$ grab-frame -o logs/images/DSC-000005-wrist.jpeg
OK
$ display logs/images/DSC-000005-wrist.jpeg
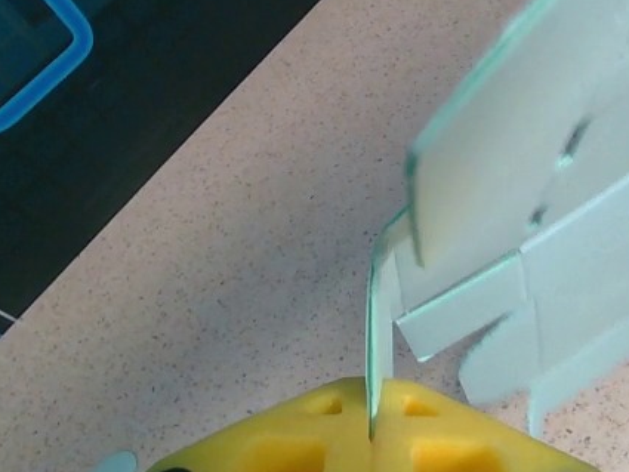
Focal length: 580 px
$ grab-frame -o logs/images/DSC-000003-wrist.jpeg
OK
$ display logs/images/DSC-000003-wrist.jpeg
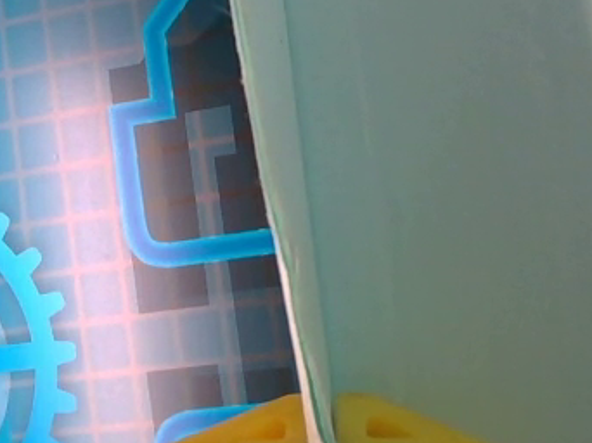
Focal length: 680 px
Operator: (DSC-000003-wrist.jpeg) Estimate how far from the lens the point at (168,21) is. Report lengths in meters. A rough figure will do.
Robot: 0.47 m
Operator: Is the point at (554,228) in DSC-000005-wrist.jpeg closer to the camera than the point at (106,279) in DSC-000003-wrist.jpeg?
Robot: yes
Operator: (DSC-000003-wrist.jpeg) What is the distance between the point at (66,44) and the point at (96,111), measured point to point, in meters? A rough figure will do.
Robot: 0.06 m
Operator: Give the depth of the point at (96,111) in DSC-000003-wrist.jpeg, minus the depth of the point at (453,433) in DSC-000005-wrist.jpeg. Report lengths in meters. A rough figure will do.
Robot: 0.41 m
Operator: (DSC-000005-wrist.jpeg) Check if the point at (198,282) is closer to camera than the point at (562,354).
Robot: no
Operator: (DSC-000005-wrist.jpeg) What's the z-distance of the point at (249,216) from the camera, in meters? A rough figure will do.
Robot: 0.55 m
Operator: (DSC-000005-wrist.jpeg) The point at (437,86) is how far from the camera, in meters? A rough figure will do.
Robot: 0.55 m
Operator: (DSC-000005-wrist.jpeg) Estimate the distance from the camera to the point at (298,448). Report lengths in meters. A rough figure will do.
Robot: 0.07 m
